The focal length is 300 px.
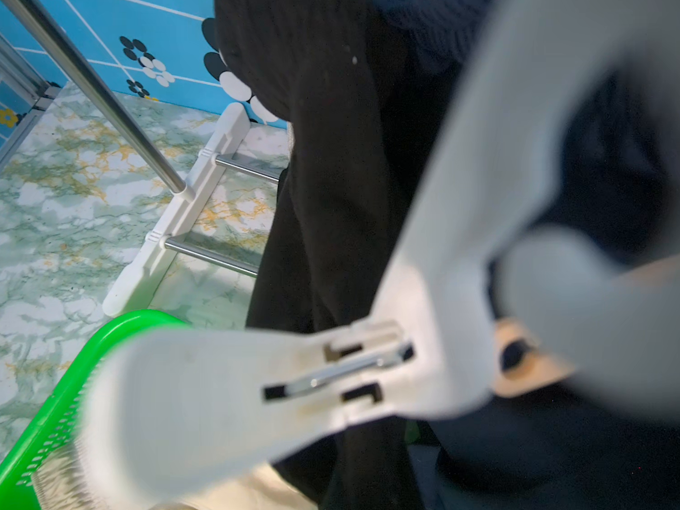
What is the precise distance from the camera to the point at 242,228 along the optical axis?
1.770ft

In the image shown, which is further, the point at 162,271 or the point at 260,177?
the point at 260,177

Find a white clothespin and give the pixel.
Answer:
(286, 386)

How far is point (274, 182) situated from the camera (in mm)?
569

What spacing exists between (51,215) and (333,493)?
68.2cm

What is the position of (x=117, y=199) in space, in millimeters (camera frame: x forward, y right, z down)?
(551, -383, -90)

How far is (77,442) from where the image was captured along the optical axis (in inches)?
14.72

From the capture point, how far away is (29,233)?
52.6cm

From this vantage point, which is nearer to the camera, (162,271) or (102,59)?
(162,271)

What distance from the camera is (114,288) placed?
45.5cm

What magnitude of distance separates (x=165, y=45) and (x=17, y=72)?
340mm

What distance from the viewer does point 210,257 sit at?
0.515 metres

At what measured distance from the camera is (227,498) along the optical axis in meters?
0.326

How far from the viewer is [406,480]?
0.065 m

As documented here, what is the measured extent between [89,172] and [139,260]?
22.4 centimetres

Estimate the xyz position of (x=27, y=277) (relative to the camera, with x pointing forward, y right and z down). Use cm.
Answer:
(50.2, -47.8, 3.2)

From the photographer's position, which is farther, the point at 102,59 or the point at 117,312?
the point at 102,59

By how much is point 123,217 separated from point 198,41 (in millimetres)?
297
